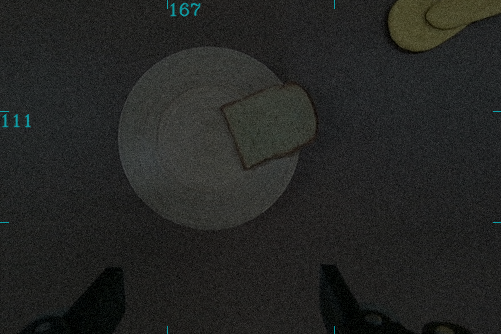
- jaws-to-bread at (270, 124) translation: 5.2 cm right / 6.7 cm up / 36.7 cm forward.
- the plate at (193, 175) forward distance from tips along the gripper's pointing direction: 41.1 cm.
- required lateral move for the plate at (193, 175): Left.
